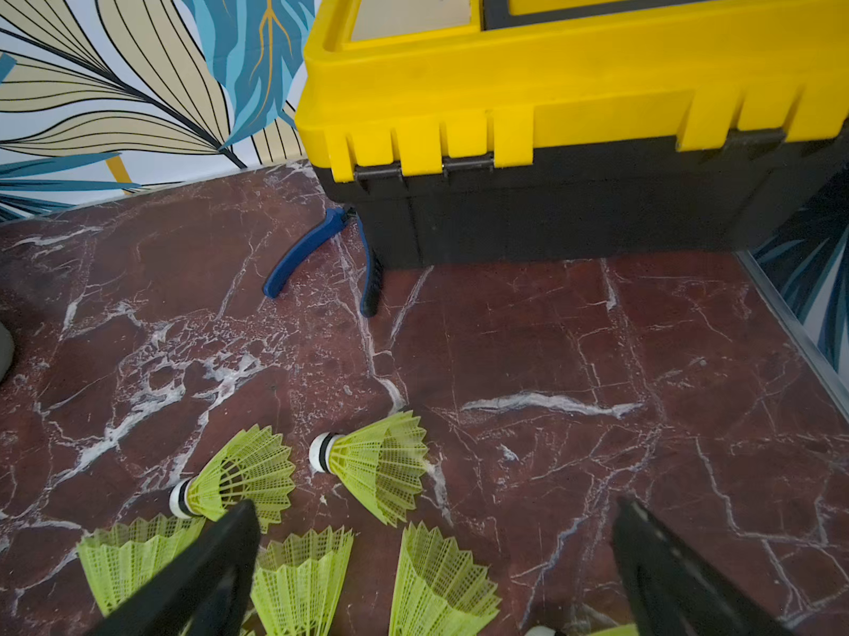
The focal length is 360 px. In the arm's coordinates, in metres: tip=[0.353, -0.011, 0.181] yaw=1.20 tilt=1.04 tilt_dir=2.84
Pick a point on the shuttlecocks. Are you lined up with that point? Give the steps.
Shuttlecocks: pixel (374, 468)
Spot straight below the gripper: (466, 543)
Error right in the picture: about -0.048 m
Error up in the picture: about 0.033 m
Picture right, in the arm's axes = (cos(yaw), sin(yaw)) = (cos(1.20), sin(1.20)) = (0.362, 0.932)
Picture up, in the arm's axes = (-sin(yaw), cos(yaw)) = (-0.932, 0.362)
Move = error right * picture right + error up * picture up = -0.048 * (0.362, 0.932) + 0.033 * (-0.932, 0.362) = (-0.048, -0.033) m
Goal = tip + move = (0.353, -0.011) + (-0.048, -0.033) = (0.305, -0.044) m
Distance to move = sqrt((-0.048)^2 + (-0.033)^2) = 0.058 m
Lined up (within 0.02 m)? 0.058 >= 0.02, so no
